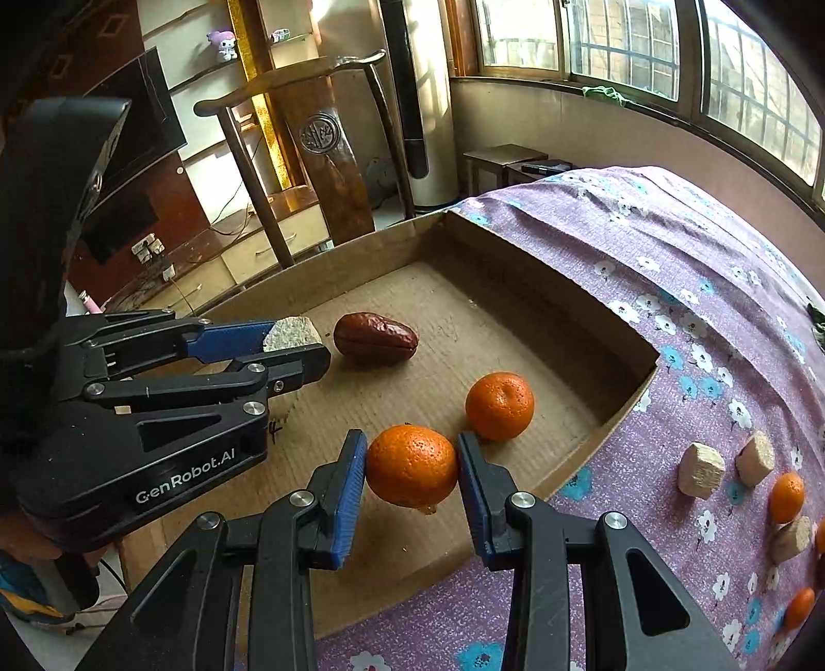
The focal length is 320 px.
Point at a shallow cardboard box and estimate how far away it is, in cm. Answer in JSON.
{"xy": [485, 306], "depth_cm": 21.8}
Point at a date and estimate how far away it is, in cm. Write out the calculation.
Position in the image: (370, 338)
Endpoints: (335, 326), (412, 355)
Size in the image = sqrt((412 - 335)^2 + (355 - 326)^2) = 82 px
Real size ≈ 4.8 cm
Distance from the camera = focal length * real size / size in the image = 320 * 4.8 / 82 = 18.7 cm
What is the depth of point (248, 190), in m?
0.54
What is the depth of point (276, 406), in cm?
18.0
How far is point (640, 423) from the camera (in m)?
0.15
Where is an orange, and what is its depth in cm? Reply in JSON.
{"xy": [499, 404], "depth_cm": 14.1}
